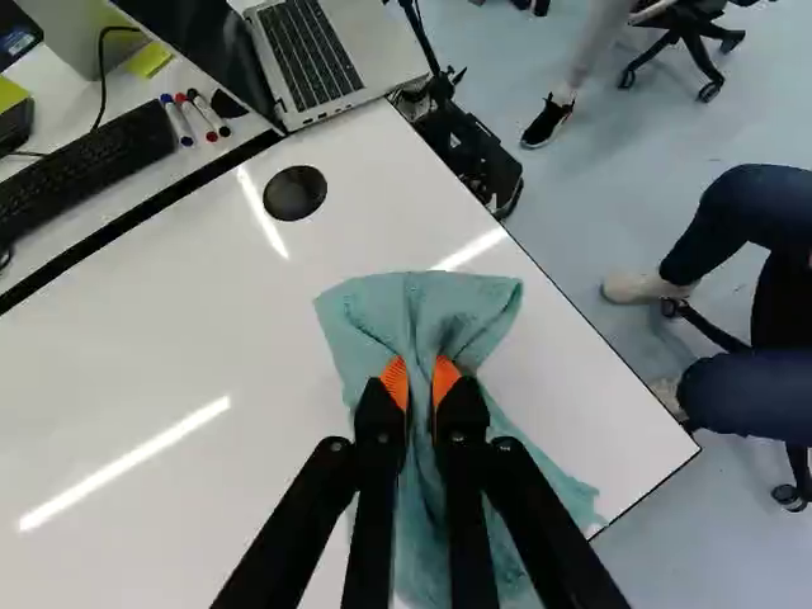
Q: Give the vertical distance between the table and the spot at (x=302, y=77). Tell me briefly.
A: Its height is 0.9 inches.
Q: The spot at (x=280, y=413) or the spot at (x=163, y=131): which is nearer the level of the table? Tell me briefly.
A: It's the spot at (x=280, y=413).
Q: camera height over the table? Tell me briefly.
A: The camera is at 12.8 inches.
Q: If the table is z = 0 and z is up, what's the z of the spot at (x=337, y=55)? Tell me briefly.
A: Its height is 0.8 inches.
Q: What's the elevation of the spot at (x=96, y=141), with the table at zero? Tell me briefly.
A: It's 1.2 inches up.
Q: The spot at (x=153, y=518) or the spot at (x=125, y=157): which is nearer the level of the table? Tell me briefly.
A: The spot at (x=153, y=518) is lower.
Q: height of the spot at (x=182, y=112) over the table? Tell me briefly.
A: Its height is 0.6 inches.
